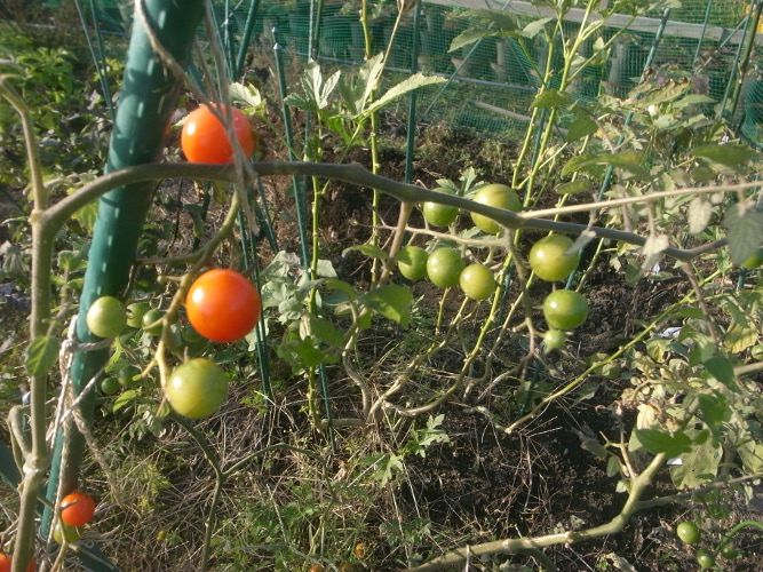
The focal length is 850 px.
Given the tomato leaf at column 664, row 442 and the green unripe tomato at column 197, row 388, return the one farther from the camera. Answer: the tomato leaf
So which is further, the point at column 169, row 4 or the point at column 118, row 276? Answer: the point at column 118, row 276
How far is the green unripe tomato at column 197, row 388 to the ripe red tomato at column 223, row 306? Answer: around 3.3 cm
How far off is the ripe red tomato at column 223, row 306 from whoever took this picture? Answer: around 31.5 cm
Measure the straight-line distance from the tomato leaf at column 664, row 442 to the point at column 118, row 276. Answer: around 27.4 cm
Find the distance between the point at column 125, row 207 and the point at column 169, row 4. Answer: around 8.4 cm
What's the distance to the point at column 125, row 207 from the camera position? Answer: around 34.1 cm
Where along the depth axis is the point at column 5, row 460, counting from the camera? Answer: around 44.6 cm
